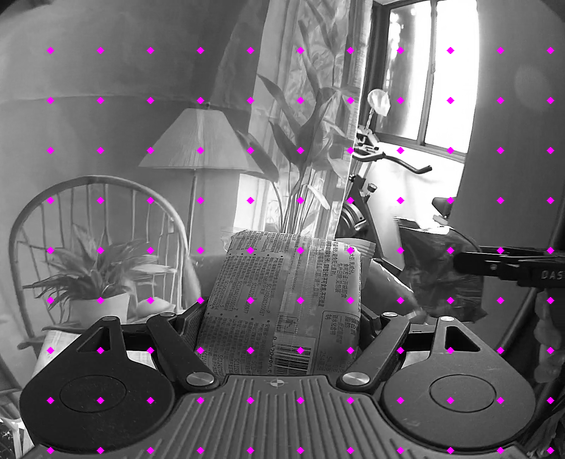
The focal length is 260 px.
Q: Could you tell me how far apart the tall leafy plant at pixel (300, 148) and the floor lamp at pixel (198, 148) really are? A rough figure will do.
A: 27 cm
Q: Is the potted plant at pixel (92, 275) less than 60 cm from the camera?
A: yes
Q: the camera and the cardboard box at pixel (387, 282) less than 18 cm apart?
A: no
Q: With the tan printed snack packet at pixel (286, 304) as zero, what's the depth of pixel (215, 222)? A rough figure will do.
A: 45 cm
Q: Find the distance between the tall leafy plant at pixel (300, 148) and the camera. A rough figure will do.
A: 63 cm
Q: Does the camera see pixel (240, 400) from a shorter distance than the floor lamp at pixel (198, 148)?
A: yes
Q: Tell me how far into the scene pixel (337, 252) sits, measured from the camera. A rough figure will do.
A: 13 cm
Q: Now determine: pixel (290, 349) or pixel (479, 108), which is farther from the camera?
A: pixel (479, 108)
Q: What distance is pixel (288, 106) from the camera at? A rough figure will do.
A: 56 cm
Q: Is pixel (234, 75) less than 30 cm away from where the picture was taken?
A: no
